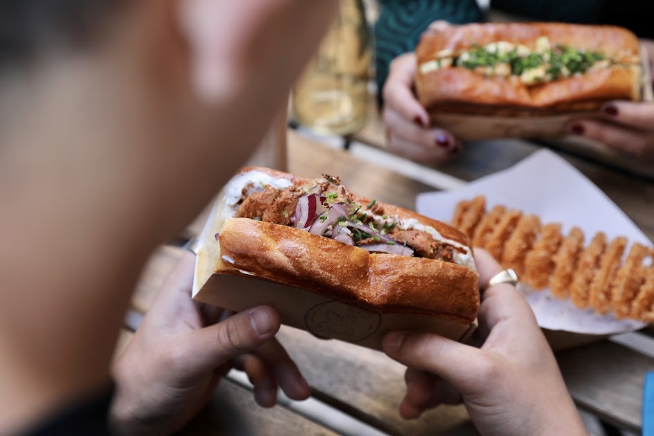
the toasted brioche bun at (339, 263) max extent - 14.7 centimetres.
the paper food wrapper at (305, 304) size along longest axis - 15.3 centimetres.
